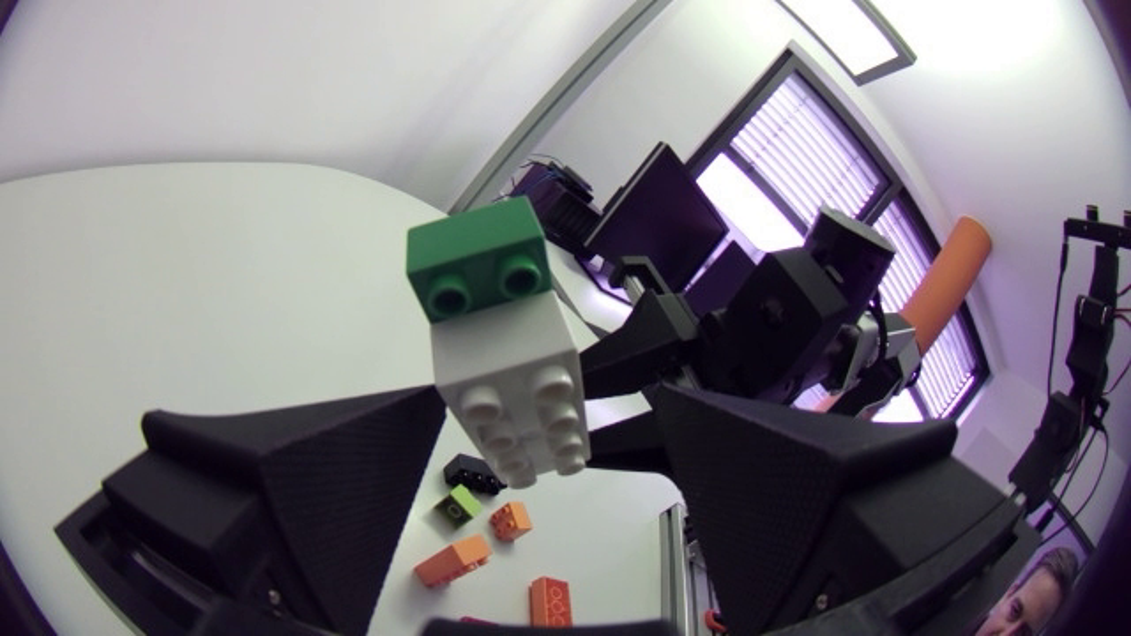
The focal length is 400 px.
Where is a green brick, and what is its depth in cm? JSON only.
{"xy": [478, 267], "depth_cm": 8.4}
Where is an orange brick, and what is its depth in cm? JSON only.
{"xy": [462, 557], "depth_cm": 23.3}
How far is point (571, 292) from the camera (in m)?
1.181
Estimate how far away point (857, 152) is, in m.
1.704
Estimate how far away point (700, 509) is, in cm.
7.8
